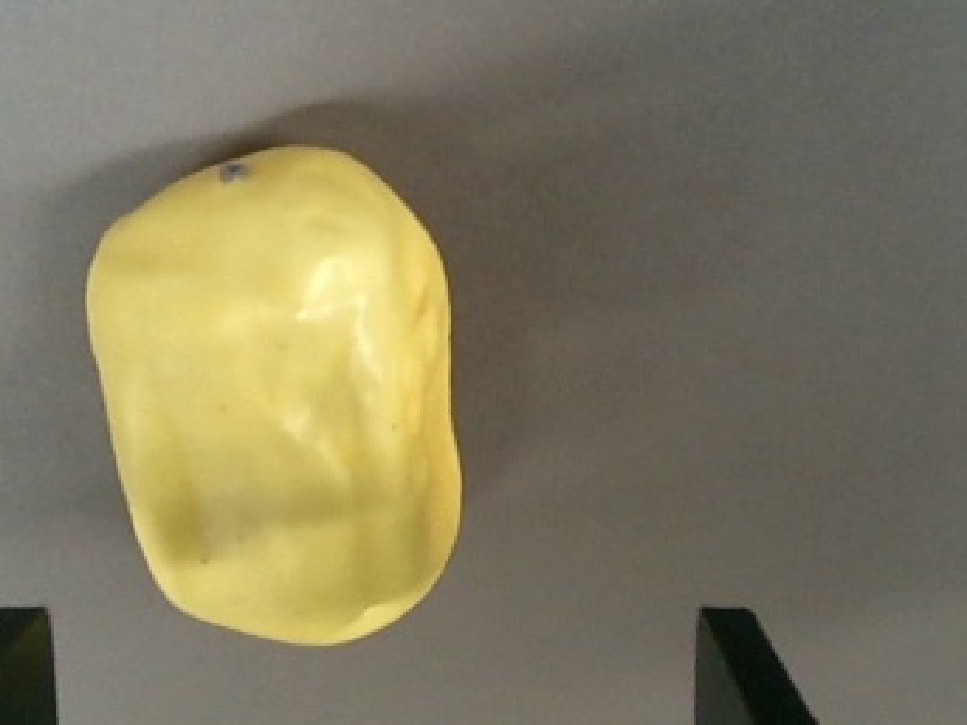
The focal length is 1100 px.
Check whether the potato near column 280, row 393 sits less than 2 centimeters away from the jaw tips.
No.

